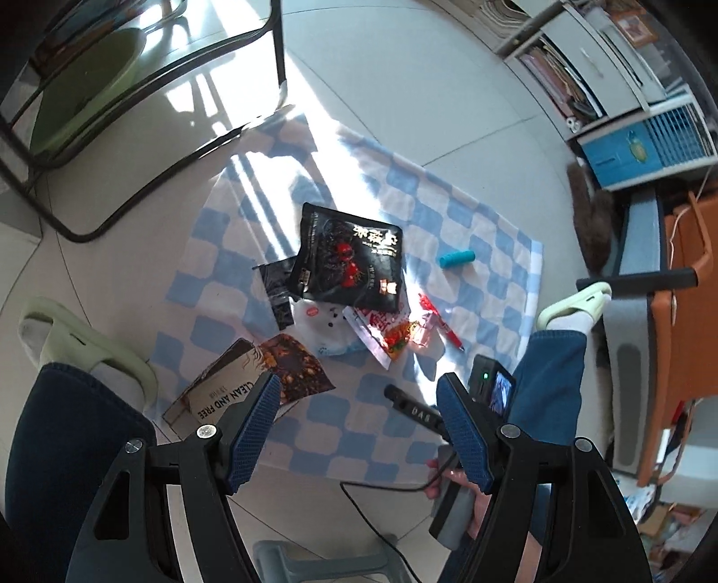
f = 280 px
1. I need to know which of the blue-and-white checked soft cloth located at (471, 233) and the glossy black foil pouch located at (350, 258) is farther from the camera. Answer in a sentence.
Of the two, the blue-and-white checked soft cloth located at (471, 233) and the glossy black foil pouch located at (350, 258), the farther is the blue-and-white checked soft cloth.
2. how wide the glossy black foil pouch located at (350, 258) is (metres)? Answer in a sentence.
To fit around the glossy black foil pouch located at (350, 258), the fingers should spread 0.148 metres.
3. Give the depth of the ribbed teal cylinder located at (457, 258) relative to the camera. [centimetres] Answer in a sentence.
Along the camera's viewing axis, the ribbed teal cylinder located at (457, 258) is 42.9 centimetres out.
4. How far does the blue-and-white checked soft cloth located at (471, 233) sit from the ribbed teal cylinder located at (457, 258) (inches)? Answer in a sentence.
Going straight from the ribbed teal cylinder located at (457, 258) to the blue-and-white checked soft cloth located at (471, 233) covers 3.1 inches.
